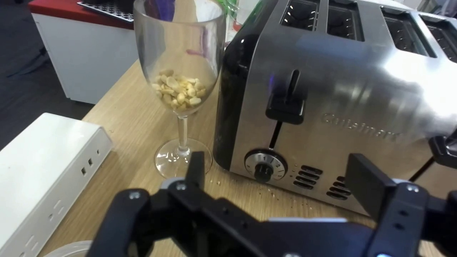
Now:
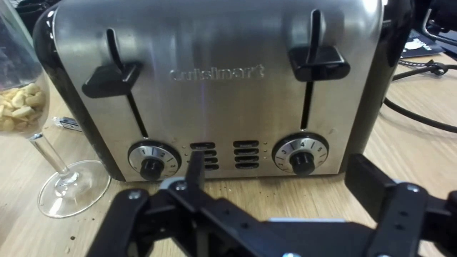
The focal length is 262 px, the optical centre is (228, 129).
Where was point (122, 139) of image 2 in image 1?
[251, 142]
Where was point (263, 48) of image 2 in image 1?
[412, 124]
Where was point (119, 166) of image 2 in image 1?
[232, 158]
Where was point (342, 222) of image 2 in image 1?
on the gripper
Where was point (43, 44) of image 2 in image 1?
[238, 62]
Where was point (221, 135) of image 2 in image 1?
[332, 168]
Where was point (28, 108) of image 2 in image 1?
[199, 100]
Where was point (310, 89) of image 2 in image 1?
[430, 163]
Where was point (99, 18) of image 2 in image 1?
[293, 59]
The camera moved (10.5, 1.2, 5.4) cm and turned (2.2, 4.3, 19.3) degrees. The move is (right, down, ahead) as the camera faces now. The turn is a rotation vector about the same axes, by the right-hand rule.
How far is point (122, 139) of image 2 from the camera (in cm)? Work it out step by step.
In image 1: (251, 142)
Lens distortion: small
Without the rotation = (251, 142) rotated by (-2.2, -4.3, -19.3) degrees = (236, 147)
Shift in x = 236 − 122 = 114 px
Pixels from centre = 236 − 228 = 8 px
Depth = (focal length × move right − pixels from centre × move ahead) / shift = (262 × 10.5 − 8 × 5.4) / 114 = (2751 − 43.2) / 114 = 2707.8 / 114 = 23.8 cm
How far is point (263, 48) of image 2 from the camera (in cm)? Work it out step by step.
In image 1: (412, 124)
Lens distortion: small
Without the rotation = (412, 124) rotated by (-2.2, -4.3, -19.3) degrees = (374, 80)
Shift in x = 374 − 263 = 111 px
Pixels from centre = 374 − 228 = 146 px
Depth = (focal length × move right − pixels from centre × move ahead) / shift = (262 × 10.5 − 146 × 5.4) / 111 = (2751 − 788.4) / 111 = 1962.6 / 111 = 17.7 cm
